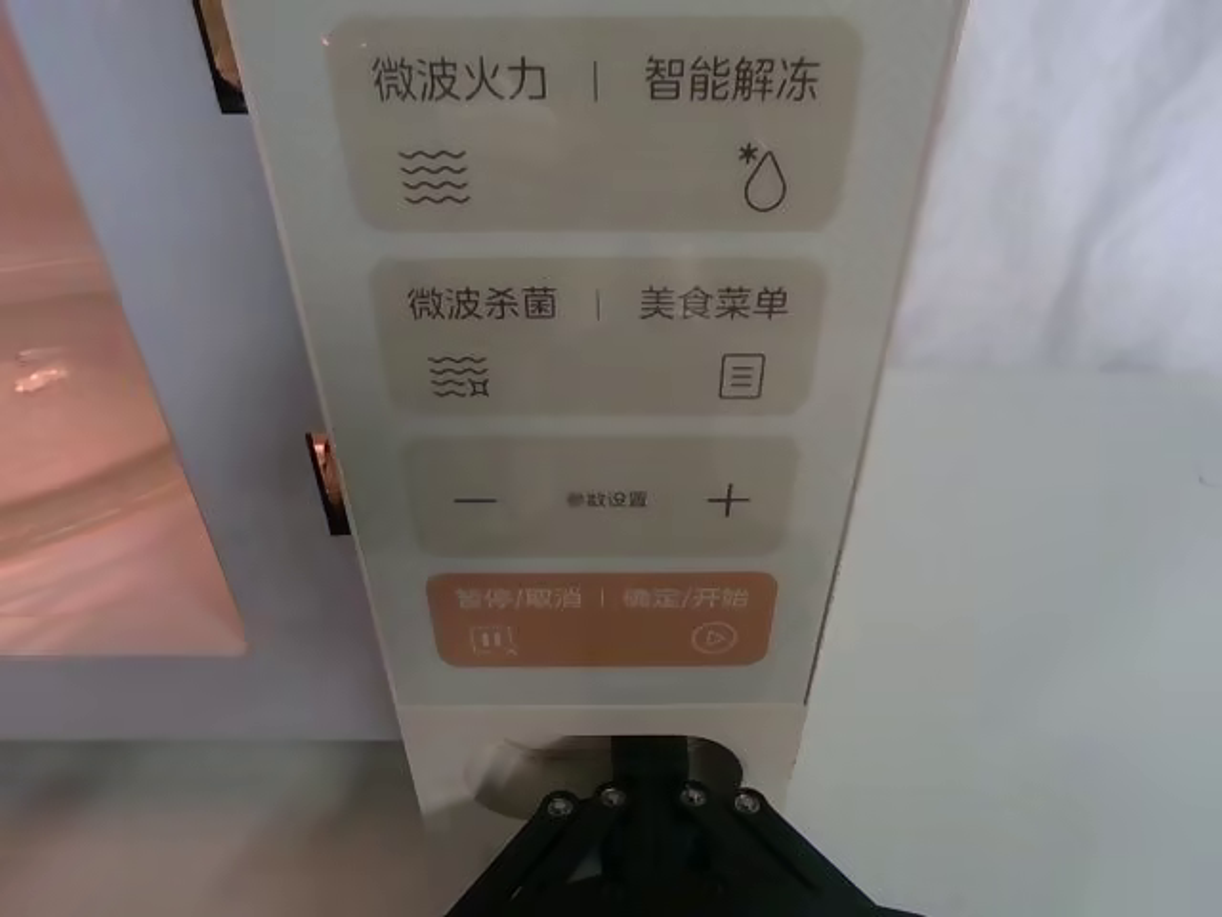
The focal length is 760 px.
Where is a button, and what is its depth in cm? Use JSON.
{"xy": [503, 774], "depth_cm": 15.7}
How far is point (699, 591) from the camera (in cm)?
12.7
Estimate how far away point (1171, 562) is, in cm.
27.7
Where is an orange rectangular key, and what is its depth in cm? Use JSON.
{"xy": [602, 619], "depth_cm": 13.0}
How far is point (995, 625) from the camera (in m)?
0.250
